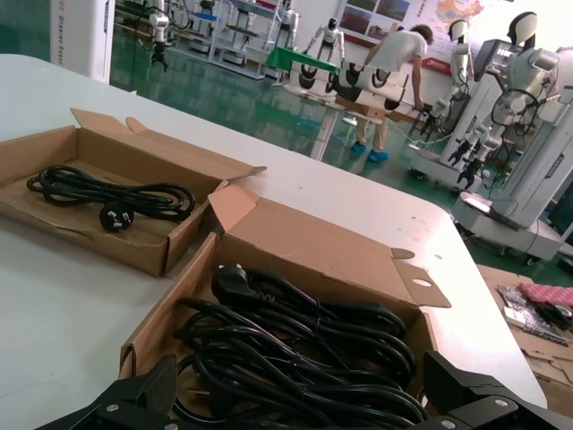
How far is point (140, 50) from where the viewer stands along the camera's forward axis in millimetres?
4343

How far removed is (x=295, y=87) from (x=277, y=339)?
1.637 metres

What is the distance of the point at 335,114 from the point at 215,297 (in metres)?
1.648

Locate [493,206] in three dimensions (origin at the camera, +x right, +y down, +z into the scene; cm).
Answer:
(123.2, -6.2, 208.5)

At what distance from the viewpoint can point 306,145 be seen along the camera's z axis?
340.7cm

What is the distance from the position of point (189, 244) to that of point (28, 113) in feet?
1.491

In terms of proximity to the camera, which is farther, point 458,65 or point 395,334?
point 458,65

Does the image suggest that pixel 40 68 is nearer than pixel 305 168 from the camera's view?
No

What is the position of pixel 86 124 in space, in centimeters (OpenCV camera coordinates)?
(-30.5, -13.9, 52.6)

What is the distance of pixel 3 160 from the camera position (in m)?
0.406

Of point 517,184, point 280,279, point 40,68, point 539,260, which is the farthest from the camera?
point 539,260

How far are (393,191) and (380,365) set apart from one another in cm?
56.8

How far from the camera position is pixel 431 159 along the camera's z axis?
2.793m

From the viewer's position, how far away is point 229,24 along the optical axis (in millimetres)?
4543

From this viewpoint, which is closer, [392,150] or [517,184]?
[517,184]

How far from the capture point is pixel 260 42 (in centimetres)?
460.8

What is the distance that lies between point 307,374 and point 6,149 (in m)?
0.421

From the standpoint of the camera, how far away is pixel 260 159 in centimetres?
76.3

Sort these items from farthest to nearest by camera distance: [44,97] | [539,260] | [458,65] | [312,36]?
[312,36] → [458,65] → [539,260] → [44,97]

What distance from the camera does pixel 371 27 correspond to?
4.490m

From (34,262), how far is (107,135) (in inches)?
9.44

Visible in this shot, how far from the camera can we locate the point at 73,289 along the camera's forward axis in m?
0.328

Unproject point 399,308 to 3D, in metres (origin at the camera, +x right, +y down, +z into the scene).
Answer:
(0.119, 0.098, 0.374)
